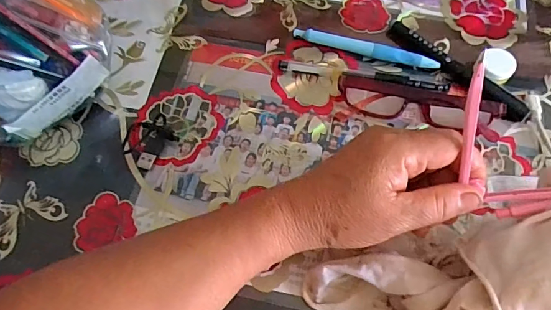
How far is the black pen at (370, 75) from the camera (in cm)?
35.9
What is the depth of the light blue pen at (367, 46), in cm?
37.2
